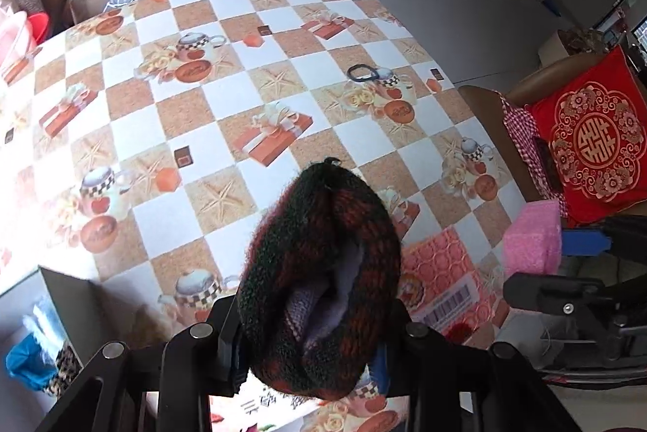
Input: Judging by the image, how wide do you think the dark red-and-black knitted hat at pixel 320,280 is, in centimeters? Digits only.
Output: 4.2
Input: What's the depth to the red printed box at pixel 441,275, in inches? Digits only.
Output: 6.9
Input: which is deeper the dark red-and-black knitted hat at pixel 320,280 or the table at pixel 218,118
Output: table
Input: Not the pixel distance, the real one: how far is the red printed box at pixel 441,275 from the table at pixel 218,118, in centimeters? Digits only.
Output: 29.8
